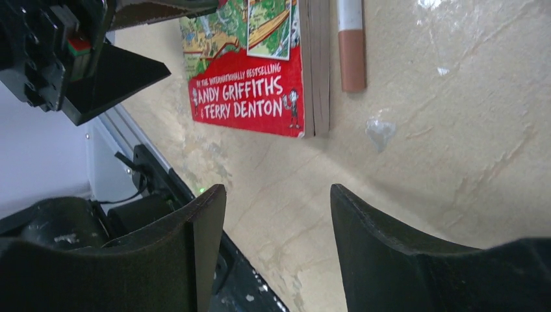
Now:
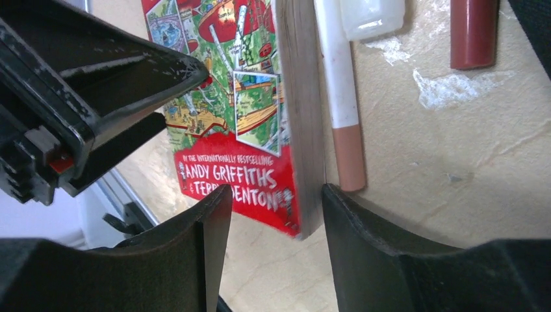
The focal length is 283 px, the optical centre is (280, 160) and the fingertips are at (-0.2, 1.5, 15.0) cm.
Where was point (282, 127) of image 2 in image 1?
[293, 28]
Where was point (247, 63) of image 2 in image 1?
out of view
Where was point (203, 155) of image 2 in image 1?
[214, 77]
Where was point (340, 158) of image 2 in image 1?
[344, 61]
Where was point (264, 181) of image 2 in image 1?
[271, 89]
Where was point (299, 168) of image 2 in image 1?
[307, 68]
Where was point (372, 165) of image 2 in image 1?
[372, 69]
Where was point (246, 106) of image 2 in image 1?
[259, 19]
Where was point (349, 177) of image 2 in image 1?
[351, 79]
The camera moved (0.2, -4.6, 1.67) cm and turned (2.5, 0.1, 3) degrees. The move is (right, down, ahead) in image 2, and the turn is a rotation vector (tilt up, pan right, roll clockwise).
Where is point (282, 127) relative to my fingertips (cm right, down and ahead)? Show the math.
In image 1: (293, 28)
Lens distortion: small
Corrected for the turn = (293, 28) rotated by (-2.5, -0.1, -3) degrees = (286, 42)
Parallax in y = 42 - 127 = -85 px
Pixels from centre = 42 - 160 = -118 px
Depth = (focal length × move down - pixels from centre × move ahead) / parallax = (283 × (-4.6) - (-118) × 1.67) / (-85) = (-1301.8 - (-197.06)) / (-85) = -1104.74 / (-85) = 13.0 cm
Right of the camera = (x - centre x) × depth / focal length = (282 - 280) × 13.0 / 283 = 0.1 cm
Down from the camera = (y - centre y) × depth / focal length = (127 - 160) × 13.0 / 283 = -1.5 cm
From the fingertips = (right, down, depth) - fingertips = (0.1, -1.5, 13.0) - (-0.2, 1.5, 15.0) = (0.3, -3.0, -2.0) cm
If I closed now, would that point be between the fingertips? no
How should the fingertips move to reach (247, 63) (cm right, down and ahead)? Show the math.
In image 1: out of view, so can't triangulate
Depth ≈ 13.7 cm
Right of the camera = (x - centre x) × depth / focal length = (247 - 280) × 13.7 / 283 = -1.6 cm
Down from the camera = (y - centre y) × depth / focal length = (63 - 160) × 13.7 / 283 = -4.7 cm
From the fingertips = (right, down, depth) - fingertips = (-1.6, -4.7, 13.7) - (-0.2, 1.5, 15.0) = (-1.4, -6.2, -1.3) cm
If I closed now, would that point be between the fingertips? no
